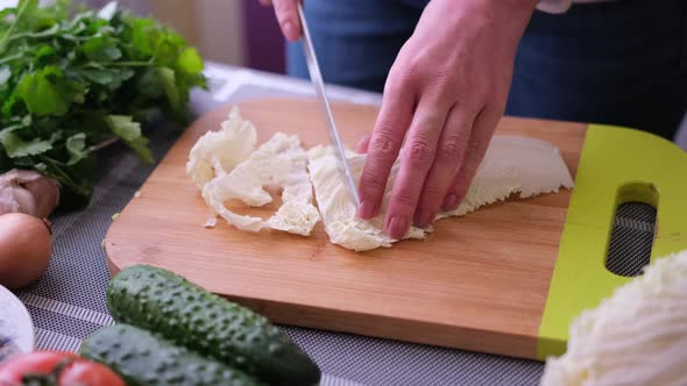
(1) I'm wondering whether the board handle hole at [632, 230] is less wide than 5.2 cm. Return a boolean.
Solution: True
